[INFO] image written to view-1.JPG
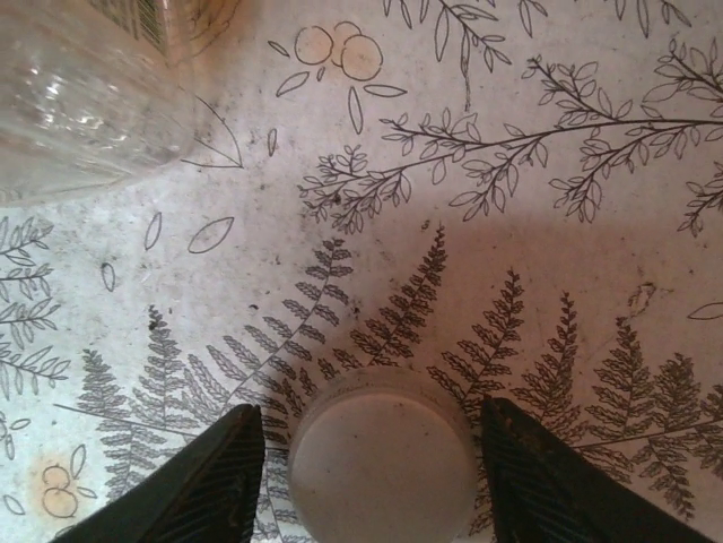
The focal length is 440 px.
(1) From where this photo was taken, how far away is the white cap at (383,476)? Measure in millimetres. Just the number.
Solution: 87
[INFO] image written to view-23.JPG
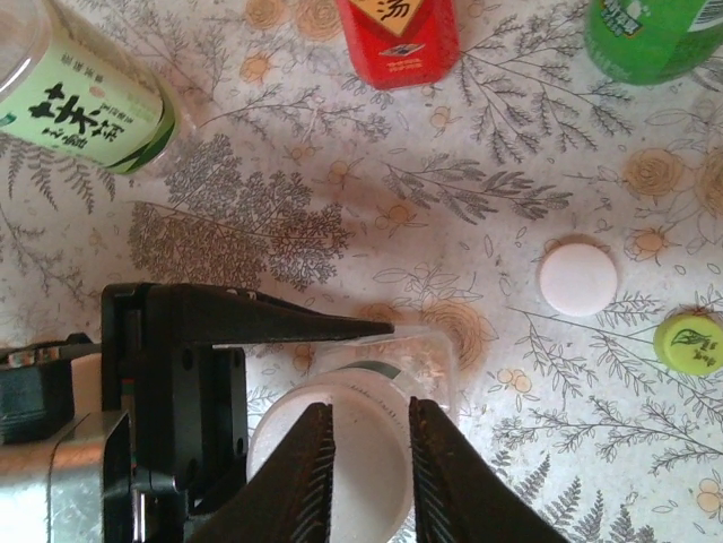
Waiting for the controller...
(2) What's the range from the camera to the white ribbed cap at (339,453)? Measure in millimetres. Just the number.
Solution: 96
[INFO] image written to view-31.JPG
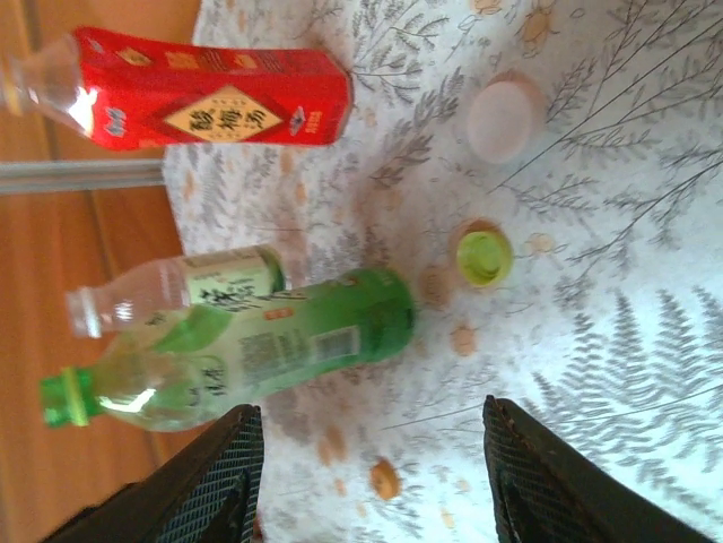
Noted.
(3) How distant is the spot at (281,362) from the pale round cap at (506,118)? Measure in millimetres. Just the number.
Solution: 177
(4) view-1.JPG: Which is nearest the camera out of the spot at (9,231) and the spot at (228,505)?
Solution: spot at (228,505)
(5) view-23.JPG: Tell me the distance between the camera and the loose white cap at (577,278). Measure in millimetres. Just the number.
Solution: 230
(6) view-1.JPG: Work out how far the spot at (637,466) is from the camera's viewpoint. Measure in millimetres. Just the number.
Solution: 96
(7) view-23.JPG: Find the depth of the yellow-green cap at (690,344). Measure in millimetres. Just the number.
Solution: 217
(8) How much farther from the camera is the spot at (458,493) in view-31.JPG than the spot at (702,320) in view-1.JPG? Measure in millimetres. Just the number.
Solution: 217
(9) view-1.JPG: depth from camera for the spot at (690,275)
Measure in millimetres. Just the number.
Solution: 92
